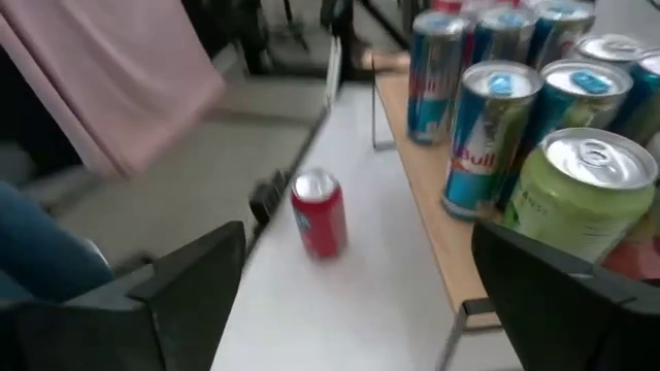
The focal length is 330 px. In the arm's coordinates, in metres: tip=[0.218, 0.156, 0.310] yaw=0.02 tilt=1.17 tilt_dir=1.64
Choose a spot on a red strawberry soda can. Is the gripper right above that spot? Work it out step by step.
Red strawberry soda can: pixel (319, 212)
Going straight down, the gripper lands: below the image
Error right in the image ≈ -0.049 m
Error up in the image ≈ 0.199 m
Image right, in the arm's axes = (cos(yaw), sin(yaw)) = (cos(0.02), sin(0.02)) = (1.000, 0.020)
Image up, in the arm's axes = (-sin(yaw), cos(yaw)) = (-0.020, 1.000)
Move = error right × image right + error up × image up = -0.049 × (1.000, 0.020) + 0.199 × (-0.020, 1.000) = (-0.053, 0.198) m
New position = tip + move = (0.218, 0.156) + (-0.053, 0.198) = (0.165, 0.354) m
Distance to move = √((-0.053)² + 0.198²) = 0.205 m
Lined up (within 0.02 m)? 0.205 ≥ 0.02, so no
